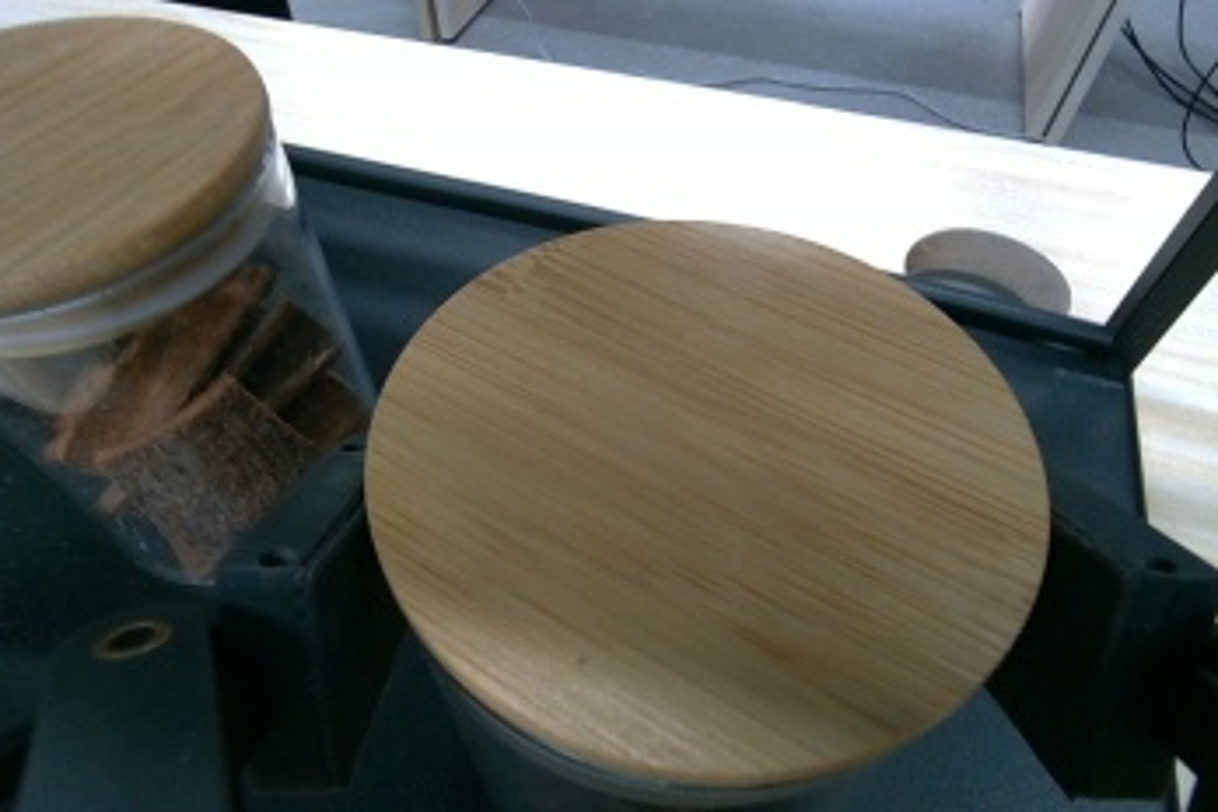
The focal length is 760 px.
Input: Suppose a depth sensor's output is colored so far things are bright and near things are dark. Which of the wooden-lidded jar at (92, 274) or the wooden lid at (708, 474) shows up brighter?
Options: the wooden lid | the wooden-lidded jar
Output: the wooden-lidded jar
Input: If you extend the line from the wooden-lidded jar through the wooden lid beyond the wooden lid, does it keep heading right or left horizontally?
Options: right | left
Output: right
Input: Does nudging the wooden-lidded jar on its right side, as the camera sees it, move it farther or closer, relative to the wooden lid?
Options: closer | farther
Output: farther
Input: In a NumPy image array indexed as img[row, col] with row 0 at the top, is the row index of the wooden-lidded jar smaller than that of the wooden lid?
Options: no | yes
Output: yes
Input: A laser rangefinder at the camera fires one pulse that strikes both the wooden-lidded jar and the wooden lid. Does the reflection off the wooden-lidded jar come back earlier?
Options: no | yes
Output: no
